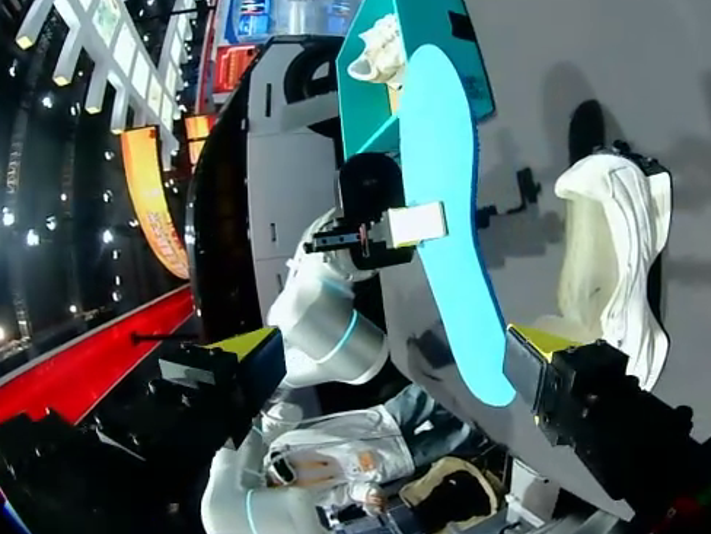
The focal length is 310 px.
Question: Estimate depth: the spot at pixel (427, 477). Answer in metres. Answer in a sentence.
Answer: Seen from the camera, the spot at pixel (427, 477) lies at a depth of 1.659 m.

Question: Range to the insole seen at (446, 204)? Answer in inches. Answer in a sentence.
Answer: The insole seen at (446, 204) is at a depth of 7.1 in.

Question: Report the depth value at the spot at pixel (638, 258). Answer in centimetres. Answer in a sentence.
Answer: Looking through the camera, the spot at pixel (638, 258) is about 16.1 cm away.

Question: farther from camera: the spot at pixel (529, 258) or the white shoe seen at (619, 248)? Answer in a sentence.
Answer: Comparing how far the spot at pixel (529, 258) and the white shoe seen at (619, 248) are from the camera, the farther is the spot at pixel (529, 258).

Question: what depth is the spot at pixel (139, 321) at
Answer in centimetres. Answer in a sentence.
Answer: The camera sees the spot at pixel (139, 321) at a depth of 534.9 cm.

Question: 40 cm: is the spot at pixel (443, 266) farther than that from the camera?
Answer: no

